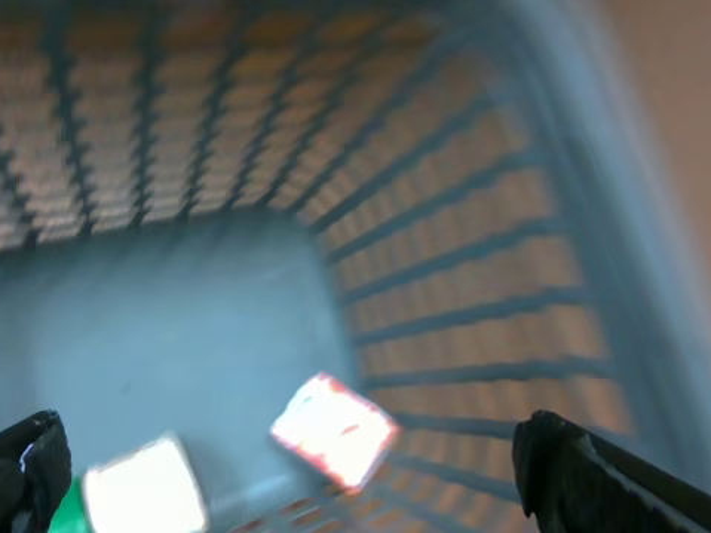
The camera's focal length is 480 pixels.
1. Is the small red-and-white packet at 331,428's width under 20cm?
yep
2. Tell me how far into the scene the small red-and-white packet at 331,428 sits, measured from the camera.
0.378m
